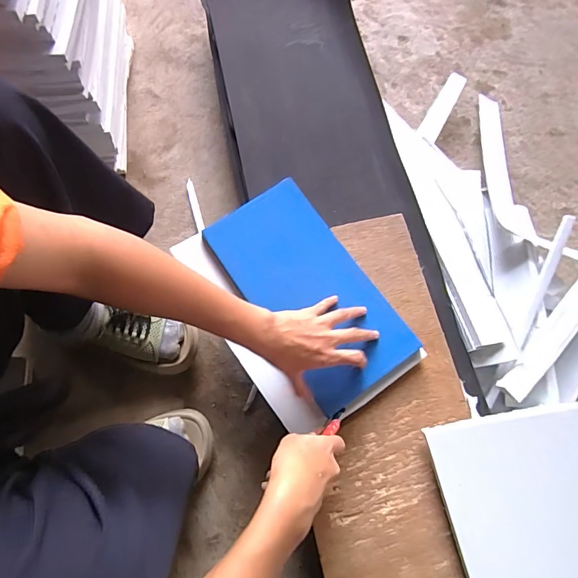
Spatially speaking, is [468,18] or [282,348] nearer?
[282,348]

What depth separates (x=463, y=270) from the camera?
59.5 cm

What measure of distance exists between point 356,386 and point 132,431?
0.29 metres

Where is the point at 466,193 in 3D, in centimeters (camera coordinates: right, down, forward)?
(26.4, -14.9, 63.2)

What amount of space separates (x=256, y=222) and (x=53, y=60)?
0.30 metres

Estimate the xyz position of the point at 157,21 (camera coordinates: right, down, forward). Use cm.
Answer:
(-26.7, -53.9, 72.5)

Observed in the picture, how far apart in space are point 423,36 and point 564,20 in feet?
0.92

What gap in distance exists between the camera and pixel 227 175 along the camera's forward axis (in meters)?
0.67

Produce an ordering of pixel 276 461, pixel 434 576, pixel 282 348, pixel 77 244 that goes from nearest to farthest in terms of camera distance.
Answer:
pixel 77 244
pixel 276 461
pixel 282 348
pixel 434 576

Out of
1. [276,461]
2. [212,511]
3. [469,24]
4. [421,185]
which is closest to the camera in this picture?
[276,461]

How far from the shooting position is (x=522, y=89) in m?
0.76

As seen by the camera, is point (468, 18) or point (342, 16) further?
point (468, 18)

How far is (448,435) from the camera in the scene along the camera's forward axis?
0.51 metres

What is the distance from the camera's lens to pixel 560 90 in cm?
76.2

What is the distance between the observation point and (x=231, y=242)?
1.704ft

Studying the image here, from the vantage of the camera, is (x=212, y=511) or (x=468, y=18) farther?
(x=468, y=18)

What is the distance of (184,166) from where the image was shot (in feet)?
2.17

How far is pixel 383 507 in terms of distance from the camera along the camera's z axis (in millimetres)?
505

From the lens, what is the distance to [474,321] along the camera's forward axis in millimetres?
575

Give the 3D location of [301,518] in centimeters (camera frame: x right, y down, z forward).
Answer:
(0.6, 18.3, 34.0)

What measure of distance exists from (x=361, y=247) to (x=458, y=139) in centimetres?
32.0

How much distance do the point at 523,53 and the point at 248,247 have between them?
67.7cm

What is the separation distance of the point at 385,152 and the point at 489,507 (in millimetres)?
499
